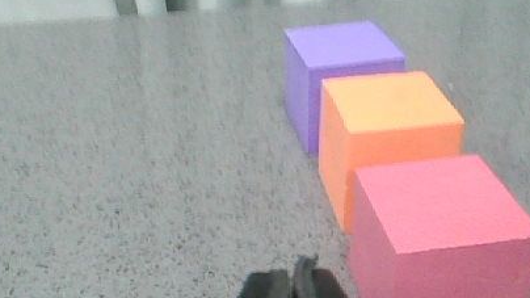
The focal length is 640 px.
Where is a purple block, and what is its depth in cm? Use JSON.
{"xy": [344, 49], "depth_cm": 39.0}
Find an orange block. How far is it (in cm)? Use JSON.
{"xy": [394, 117], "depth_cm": 31.6}
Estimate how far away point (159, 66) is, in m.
0.51
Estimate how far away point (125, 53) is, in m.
0.53
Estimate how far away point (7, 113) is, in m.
0.45
